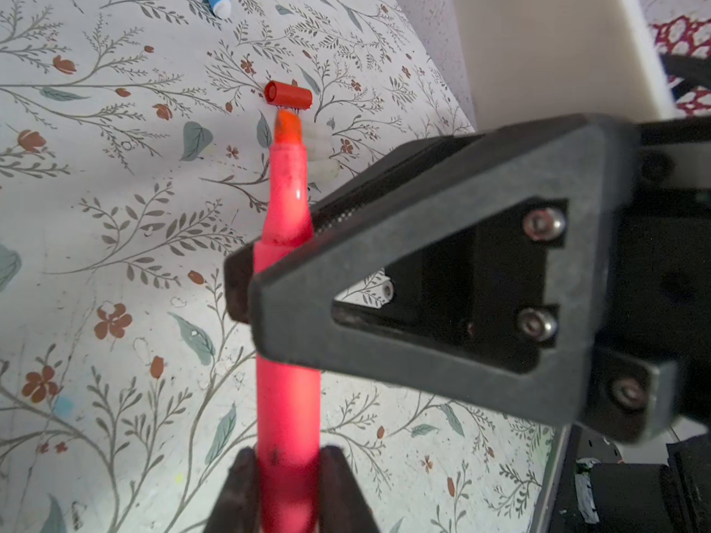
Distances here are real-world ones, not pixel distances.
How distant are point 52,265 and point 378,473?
211mm

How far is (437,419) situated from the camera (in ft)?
0.966

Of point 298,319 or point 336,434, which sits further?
point 336,434

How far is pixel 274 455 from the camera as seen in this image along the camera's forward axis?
79mm

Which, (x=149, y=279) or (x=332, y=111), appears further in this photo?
(x=332, y=111)

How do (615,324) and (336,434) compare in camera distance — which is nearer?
(615,324)

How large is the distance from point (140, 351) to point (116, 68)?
163 millimetres

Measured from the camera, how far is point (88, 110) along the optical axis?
0.183 meters

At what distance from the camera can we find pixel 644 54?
0.092m

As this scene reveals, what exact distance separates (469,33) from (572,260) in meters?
0.066

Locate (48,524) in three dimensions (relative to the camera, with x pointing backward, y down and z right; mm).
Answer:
(-124, 91, -114)

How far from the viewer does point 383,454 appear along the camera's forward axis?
246 mm

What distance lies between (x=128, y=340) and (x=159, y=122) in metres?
0.128

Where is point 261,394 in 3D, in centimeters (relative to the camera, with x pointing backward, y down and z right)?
(-8.0, 2.6, -2.1)

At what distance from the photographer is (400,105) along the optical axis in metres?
0.441

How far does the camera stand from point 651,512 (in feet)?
1.115

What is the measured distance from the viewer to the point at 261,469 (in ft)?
0.262

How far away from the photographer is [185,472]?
0.162 metres

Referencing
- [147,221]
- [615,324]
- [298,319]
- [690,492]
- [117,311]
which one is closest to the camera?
[298,319]

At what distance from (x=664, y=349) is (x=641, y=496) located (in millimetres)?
339

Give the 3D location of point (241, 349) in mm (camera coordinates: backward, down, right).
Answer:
(-202, 43, -65)

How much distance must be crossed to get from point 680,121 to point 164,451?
0.199 meters

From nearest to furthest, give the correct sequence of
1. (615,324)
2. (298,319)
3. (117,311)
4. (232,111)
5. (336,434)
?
(298,319) < (615,324) < (117,311) < (336,434) < (232,111)
